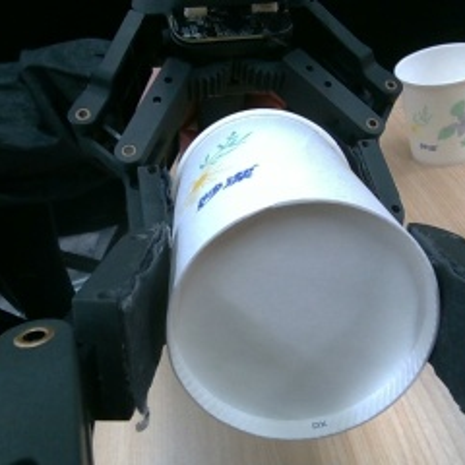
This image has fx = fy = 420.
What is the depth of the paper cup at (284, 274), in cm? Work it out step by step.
Actual size ≈ 4.9 cm
Edge pixels: (174, 268), (435, 283)
Size in pixels = √((435 - 174)² + (283 - 268)²) = 261 px
Depth = focal length · actual size / size in pixels = 420 · 4.9 / 261 = 7.9 cm
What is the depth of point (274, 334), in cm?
8.1
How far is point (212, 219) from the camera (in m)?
0.078
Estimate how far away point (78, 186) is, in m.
0.324
